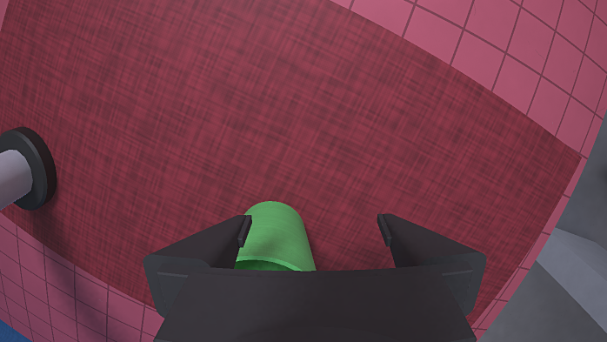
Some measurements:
How much more must the gripper move forward for its fingers to be level with the spot at 256,102 (millimeters)? Approx. 131 mm.
What's the depth of the spot at 116,142 in this frame (millimeters)? Approx. 278 mm.
How far should you strafe to line up with the spot at 116,142 (millimeters)? Left: 181 mm.
